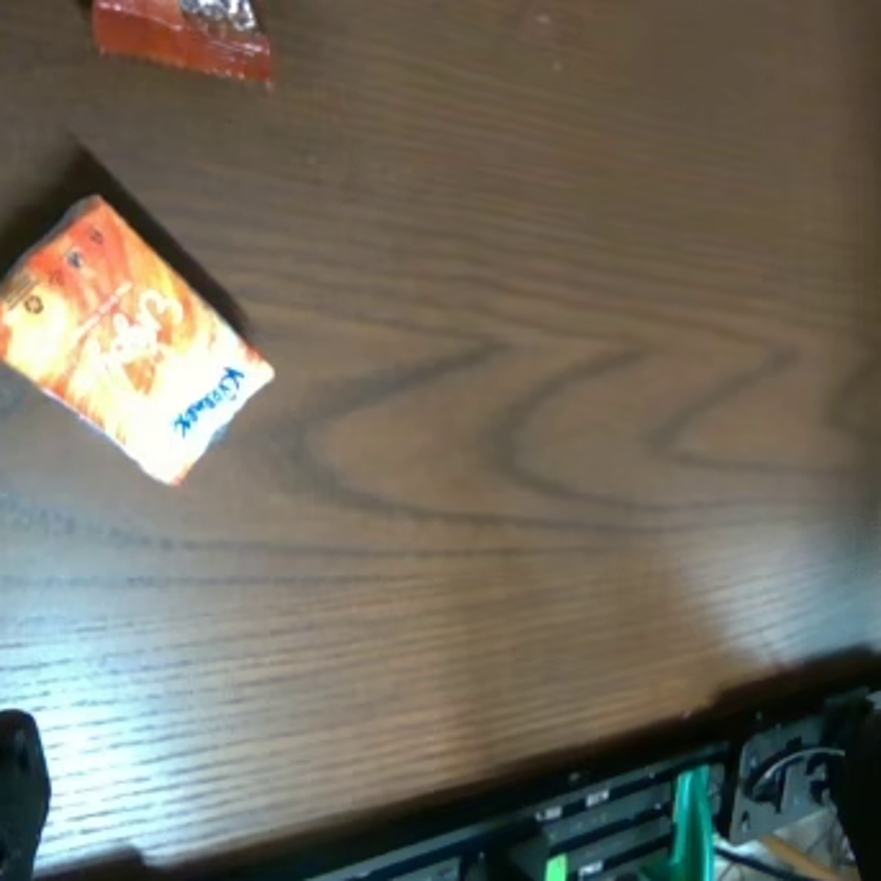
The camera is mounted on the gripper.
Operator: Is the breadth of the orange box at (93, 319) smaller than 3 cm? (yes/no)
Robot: no
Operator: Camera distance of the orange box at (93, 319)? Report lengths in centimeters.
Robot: 23.3 cm
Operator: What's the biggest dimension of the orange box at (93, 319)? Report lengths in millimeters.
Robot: 72 mm
